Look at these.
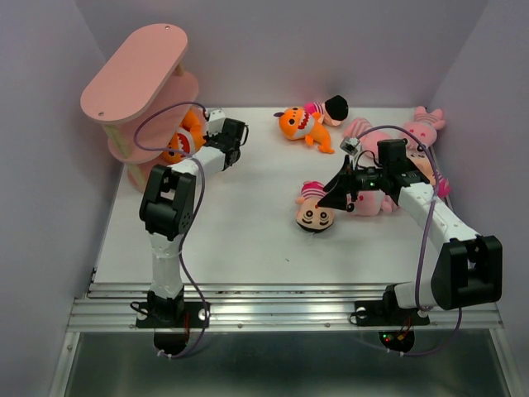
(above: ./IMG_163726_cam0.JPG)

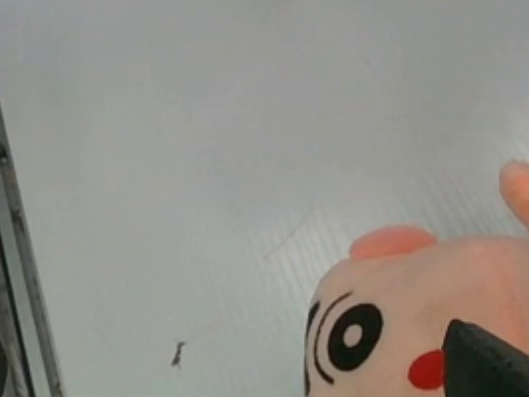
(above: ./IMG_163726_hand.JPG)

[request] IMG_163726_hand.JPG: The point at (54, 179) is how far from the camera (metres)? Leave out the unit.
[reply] 0.449
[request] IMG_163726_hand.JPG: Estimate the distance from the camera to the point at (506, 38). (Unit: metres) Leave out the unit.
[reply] 0.335
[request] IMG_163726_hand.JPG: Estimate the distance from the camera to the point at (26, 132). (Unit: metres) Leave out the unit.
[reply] 0.476
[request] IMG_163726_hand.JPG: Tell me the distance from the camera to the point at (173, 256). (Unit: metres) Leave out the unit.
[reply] 0.389
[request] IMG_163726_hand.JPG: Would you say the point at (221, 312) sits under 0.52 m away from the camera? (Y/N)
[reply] Y
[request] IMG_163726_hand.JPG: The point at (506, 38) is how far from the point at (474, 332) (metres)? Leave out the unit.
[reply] 0.229
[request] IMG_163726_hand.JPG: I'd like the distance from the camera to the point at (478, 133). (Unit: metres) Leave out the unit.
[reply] 0.328
